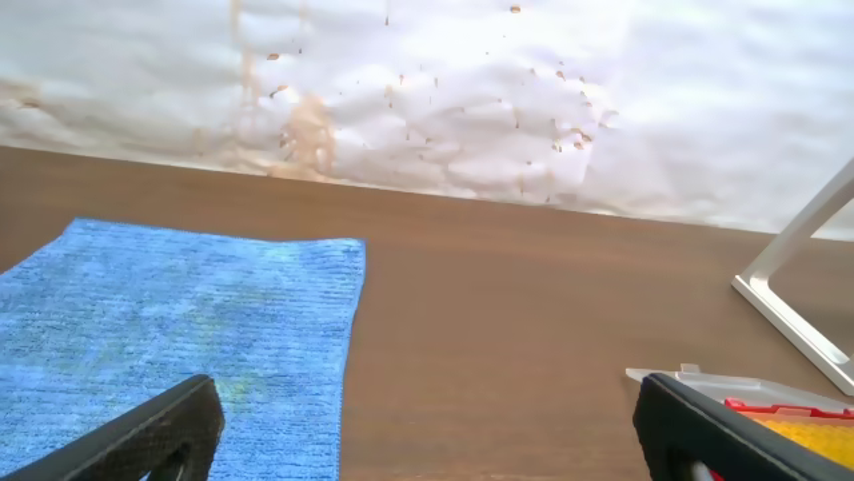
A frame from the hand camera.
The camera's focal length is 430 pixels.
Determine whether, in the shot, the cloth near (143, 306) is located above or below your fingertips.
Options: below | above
above
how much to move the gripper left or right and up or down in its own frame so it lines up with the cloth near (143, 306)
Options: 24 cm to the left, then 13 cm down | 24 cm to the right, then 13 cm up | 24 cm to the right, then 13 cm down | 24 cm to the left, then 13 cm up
24 cm to the left, then 13 cm down
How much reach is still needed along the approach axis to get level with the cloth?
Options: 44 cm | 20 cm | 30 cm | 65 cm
20 cm
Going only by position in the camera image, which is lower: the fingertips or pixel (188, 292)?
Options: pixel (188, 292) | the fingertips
the fingertips
